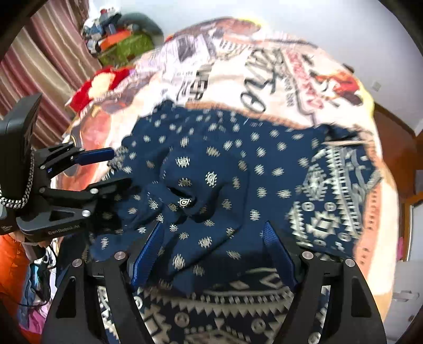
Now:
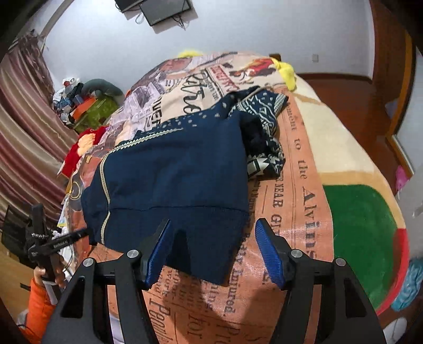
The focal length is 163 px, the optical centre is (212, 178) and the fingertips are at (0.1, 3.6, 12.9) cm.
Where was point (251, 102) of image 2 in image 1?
[347, 161]
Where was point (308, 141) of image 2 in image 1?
[373, 253]
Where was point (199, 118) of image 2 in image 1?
[272, 144]
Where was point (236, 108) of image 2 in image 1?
[325, 157]
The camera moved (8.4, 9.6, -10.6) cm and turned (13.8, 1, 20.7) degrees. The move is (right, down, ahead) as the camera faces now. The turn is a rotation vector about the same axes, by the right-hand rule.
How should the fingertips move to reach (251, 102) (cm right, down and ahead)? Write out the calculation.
Same point in image 1: (347, 161)
Lens distortion: too large to triangulate
Estimated depth ~ 27.2 cm
Right of the camera ~ 7.1 cm
Down from the camera ~ -14.1 cm
From the fingertips = (right, down, depth) - fingertips = (7.1, -14.1, 27.2) - (0.1, 3.6, 12.9) = (7.0, -17.7, 14.3) cm
Between the fingers? no
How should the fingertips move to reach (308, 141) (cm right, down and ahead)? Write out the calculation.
Same point in image 1: (373, 253)
Lens distortion: too large to triangulate
Estimated depth ~ 20.0 cm
Right of the camera ~ 13.8 cm
Down from the camera ~ -5.4 cm
From the fingertips = (right, down, depth) - fingertips = (13.8, -5.4, 20.0) - (0.1, 3.6, 12.9) = (13.7, -9.0, 7.1) cm
Between the fingers? no
